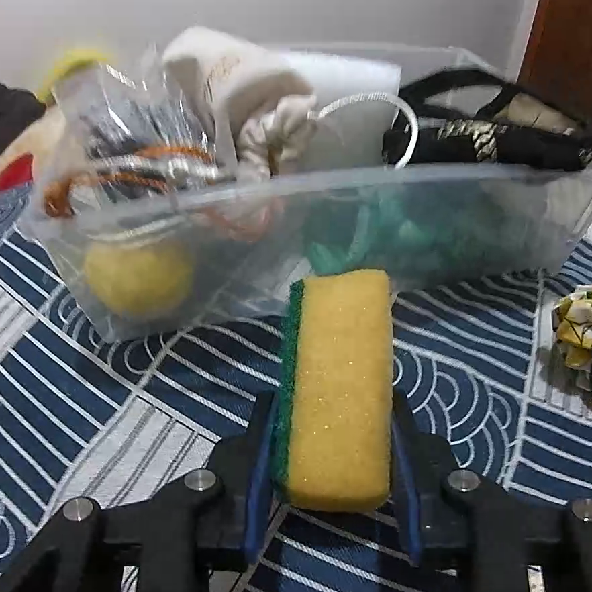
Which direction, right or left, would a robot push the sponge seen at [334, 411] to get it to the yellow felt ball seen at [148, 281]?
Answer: left
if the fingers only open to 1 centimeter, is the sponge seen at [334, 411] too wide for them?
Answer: Yes.
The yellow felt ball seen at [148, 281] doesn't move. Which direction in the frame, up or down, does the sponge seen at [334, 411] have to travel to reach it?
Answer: up
